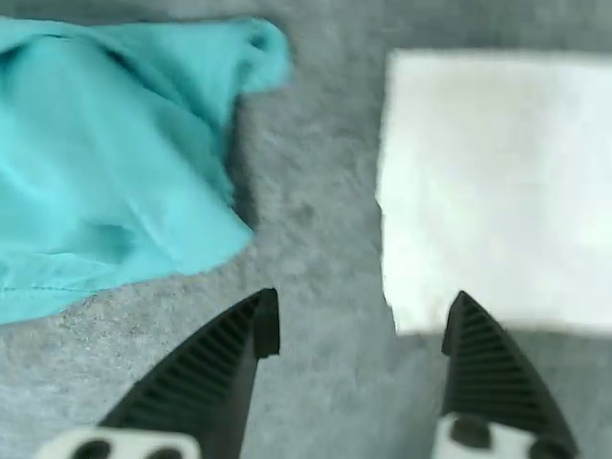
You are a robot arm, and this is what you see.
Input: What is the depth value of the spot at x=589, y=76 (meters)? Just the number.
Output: 0.21
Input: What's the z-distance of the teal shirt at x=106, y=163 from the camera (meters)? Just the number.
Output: 0.19
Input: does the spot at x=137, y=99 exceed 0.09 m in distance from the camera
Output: yes
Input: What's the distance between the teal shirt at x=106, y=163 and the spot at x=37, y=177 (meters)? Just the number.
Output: 0.03
